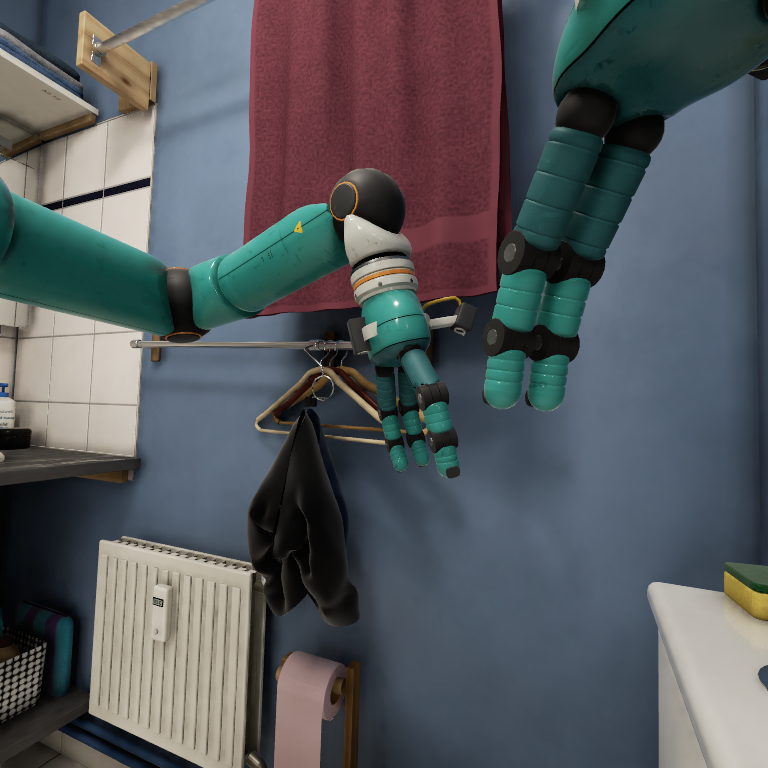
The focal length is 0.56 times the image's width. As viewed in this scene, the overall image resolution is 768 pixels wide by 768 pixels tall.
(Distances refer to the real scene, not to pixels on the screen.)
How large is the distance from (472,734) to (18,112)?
1975 mm

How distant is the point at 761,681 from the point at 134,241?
1.456 meters

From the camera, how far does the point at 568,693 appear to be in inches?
29.01

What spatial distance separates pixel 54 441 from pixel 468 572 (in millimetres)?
1254

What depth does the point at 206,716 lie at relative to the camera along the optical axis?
90.2cm

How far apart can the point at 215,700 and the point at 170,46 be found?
5.319ft

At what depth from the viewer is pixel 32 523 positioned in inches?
53.21

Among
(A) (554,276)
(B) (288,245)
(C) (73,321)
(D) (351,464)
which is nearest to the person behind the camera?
(A) (554,276)

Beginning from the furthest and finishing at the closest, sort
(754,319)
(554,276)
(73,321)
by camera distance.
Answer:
(73,321), (754,319), (554,276)

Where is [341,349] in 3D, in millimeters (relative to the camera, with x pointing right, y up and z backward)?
(-83, 68, -873)

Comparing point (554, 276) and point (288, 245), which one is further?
point (288, 245)

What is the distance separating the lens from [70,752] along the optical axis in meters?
1.203

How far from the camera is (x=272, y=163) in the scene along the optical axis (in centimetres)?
82.9

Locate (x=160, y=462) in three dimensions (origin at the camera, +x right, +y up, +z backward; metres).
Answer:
(-0.576, -0.202, -1.149)

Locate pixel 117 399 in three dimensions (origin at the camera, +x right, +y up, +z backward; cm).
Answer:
(-73.0, -4.2, -122.2)

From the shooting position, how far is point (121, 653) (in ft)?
3.331

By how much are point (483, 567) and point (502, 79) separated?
805 mm

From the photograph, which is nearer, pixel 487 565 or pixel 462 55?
pixel 462 55

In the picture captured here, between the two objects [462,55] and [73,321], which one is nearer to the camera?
[462,55]

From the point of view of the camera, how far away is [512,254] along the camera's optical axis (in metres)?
0.174

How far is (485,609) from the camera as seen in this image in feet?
2.621

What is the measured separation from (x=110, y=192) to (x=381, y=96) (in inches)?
38.30

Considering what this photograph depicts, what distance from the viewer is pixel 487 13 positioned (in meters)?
0.662
